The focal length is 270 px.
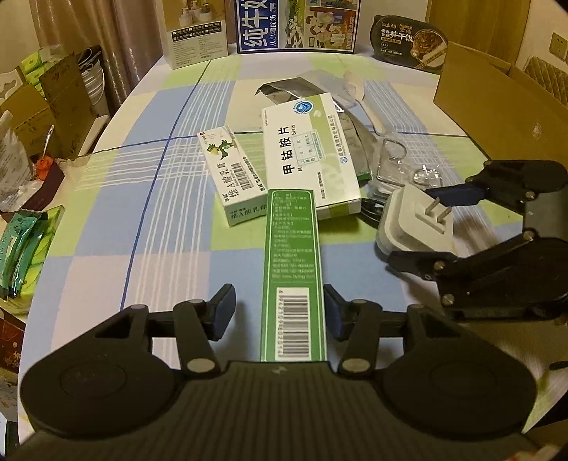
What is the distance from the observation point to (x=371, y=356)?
64 mm

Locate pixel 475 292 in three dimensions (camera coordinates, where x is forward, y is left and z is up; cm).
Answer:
(11.0, -10.4, -3.5)

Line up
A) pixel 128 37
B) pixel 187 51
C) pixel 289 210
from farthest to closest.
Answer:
pixel 128 37 → pixel 187 51 → pixel 289 210

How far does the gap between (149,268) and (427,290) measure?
225mm

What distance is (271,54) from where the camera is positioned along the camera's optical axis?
50.3 cm

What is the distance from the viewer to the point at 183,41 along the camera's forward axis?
1.397 ft

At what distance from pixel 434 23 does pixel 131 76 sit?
1.500 metres

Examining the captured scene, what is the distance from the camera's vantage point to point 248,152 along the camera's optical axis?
287mm

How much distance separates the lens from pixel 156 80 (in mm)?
434

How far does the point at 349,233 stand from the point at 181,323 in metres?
0.167

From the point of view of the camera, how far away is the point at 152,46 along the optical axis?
1.112 meters

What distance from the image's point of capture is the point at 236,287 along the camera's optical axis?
19.0 cm

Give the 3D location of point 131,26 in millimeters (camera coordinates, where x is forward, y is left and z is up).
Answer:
(956, 798, 1081)

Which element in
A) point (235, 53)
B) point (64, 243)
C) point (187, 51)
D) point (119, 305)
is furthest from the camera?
point (235, 53)

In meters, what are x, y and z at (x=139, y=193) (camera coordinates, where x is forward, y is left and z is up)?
(0.251, 0.147, 0.034)

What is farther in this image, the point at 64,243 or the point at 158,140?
the point at 158,140

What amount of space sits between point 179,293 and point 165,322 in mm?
99

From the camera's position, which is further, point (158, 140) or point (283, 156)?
point (158, 140)

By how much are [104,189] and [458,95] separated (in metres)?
0.525

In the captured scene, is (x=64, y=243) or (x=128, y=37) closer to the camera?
(x=64, y=243)

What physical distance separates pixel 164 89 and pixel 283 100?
26.2 centimetres

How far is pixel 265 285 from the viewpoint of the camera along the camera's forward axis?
12.6 centimetres

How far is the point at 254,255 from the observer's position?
0.206 m
